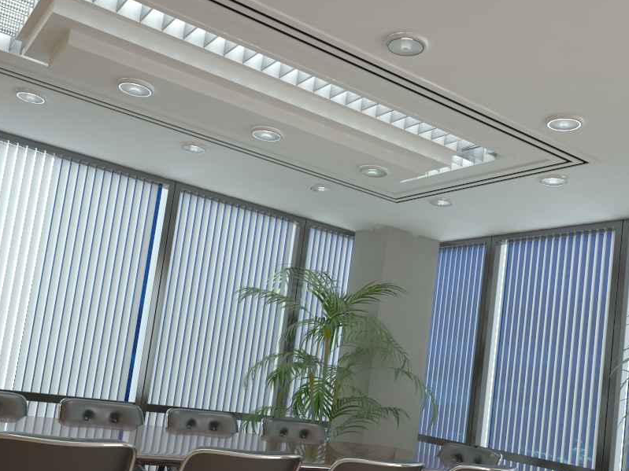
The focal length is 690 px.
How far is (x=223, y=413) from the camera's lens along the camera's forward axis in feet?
18.6

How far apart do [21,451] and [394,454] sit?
10.6ft

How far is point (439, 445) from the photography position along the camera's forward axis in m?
7.56

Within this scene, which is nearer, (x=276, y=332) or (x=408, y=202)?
(x=408, y=202)

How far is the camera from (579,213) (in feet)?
21.0

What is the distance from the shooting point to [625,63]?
12.2 ft

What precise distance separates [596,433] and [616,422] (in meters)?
0.26

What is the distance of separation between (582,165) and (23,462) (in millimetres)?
4229

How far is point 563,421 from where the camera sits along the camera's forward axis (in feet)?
21.5

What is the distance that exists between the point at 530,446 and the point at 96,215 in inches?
190

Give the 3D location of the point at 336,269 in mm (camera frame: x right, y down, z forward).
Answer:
(262, 406, 8283)

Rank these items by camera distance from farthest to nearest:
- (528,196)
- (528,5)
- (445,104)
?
1. (528,196)
2. (445,104)
3. (528,5)

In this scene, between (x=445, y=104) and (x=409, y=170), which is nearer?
(x=445, y=104)

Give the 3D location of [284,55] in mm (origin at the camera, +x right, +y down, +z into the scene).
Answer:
(-174, -1026, 4093)

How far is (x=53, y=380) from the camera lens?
629 centimetres

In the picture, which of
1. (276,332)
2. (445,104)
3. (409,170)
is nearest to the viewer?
(445,104)

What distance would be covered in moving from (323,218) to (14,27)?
14.0 feet

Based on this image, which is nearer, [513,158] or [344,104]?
[344,104]

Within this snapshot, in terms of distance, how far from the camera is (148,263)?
275 inches

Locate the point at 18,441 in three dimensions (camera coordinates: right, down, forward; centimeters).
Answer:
(-118, 82, 268)

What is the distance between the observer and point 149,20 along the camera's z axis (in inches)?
156

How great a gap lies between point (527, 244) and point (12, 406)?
5255 millimetres

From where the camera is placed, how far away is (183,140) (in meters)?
5.81
